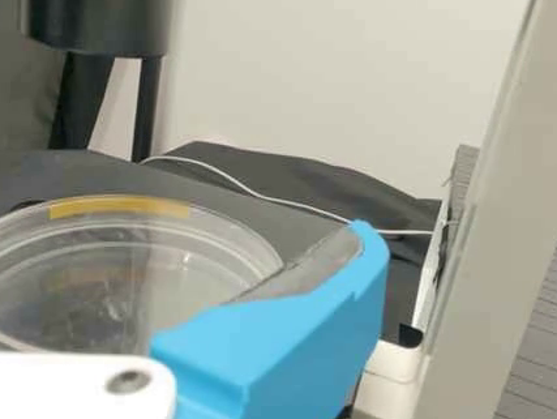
[INFO] range the point at x=532, y=114 to the point at x=437, y=8 (centimetres): 65.3
[INFO] distance from camera to the point at x=487, y=406 (centimetres): 17.1
[INFO] further back: the point at x=441, y=406 or the point at x=532, y=114: point at x=441, y=406
[INFO] estimated 3D distance, the point at x=419, y=12 to the point at x=441, y=406 (centimetres): 65.7
[INFO] nearer the camera, the point at x=419, y=12 or the point at x=487, y=306: point at x=487, y=306
